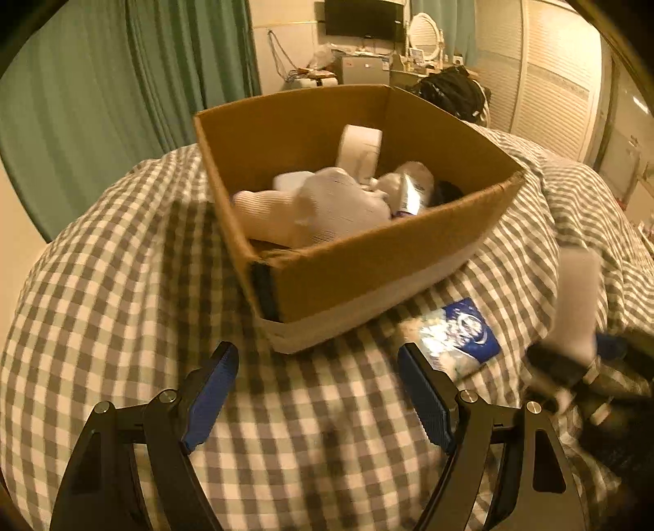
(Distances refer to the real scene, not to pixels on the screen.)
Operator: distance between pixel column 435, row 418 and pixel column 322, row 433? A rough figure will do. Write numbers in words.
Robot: nine centimetres
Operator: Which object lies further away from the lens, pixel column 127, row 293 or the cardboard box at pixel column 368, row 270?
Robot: pixel column 127, row 293
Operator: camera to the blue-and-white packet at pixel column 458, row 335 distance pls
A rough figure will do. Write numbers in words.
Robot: fifteen centimetres
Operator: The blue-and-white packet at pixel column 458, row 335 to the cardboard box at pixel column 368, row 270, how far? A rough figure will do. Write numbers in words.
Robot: ten centimetres
